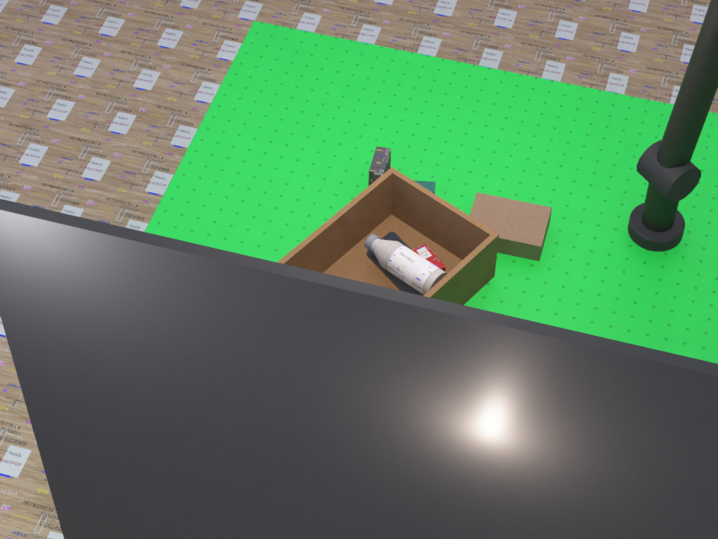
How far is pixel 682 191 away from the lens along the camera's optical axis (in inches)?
111.53

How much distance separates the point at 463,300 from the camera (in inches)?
111.97

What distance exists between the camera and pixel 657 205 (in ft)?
9.432

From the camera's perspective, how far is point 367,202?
113.89 inches

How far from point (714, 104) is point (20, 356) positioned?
7.612 ft

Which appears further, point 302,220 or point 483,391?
point 302,220

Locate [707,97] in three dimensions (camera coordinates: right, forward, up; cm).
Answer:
(61.2, 268.5, 30.1)

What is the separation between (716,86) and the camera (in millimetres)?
2676

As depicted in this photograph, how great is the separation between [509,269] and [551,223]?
0.488 ft

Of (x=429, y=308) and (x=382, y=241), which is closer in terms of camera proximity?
(x=429, y=308)

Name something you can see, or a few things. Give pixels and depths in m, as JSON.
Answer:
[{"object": "bottle", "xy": [405, 263], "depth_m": 2.795}]

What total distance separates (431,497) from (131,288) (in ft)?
1.958

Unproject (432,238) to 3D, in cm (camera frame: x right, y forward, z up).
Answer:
(14.2, 295.2, 5.9)

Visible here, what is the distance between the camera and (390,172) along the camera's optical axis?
2912 mm

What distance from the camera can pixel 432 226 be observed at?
292.4cm

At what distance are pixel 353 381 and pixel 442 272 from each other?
55.6cm

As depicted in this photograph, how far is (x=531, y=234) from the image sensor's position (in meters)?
2.913

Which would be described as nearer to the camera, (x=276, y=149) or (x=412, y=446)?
(x=412, y=446)
